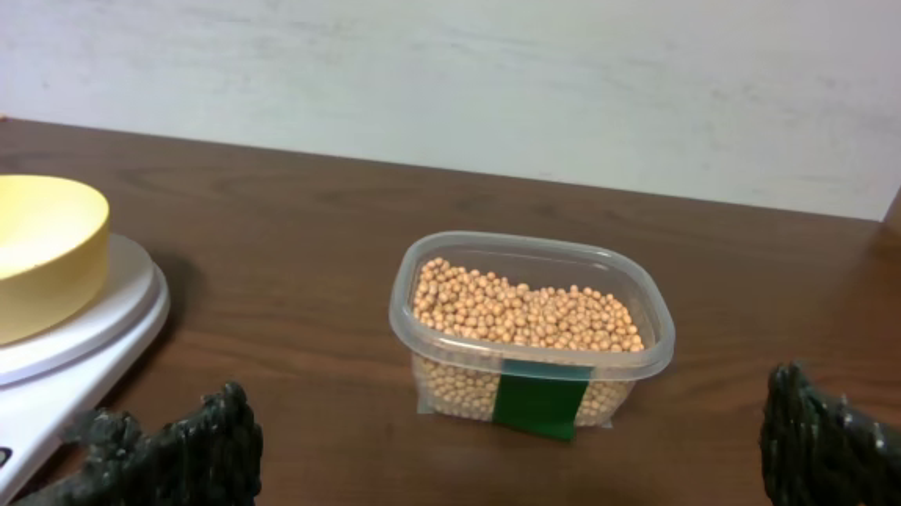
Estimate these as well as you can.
Query: which way do i move the gripper sideways to get away from the scale at [86, 340]?
Result: Right.
Query: From the camera's view, is the bowl at [39, 245] to the left of my hand? Write 1 for yes and 0 for no.
Result: 1
Query: Going by the picture alone, is the scale at [86, 340] up or down from the bowl at [39, 245]? One word.
Result: Down.
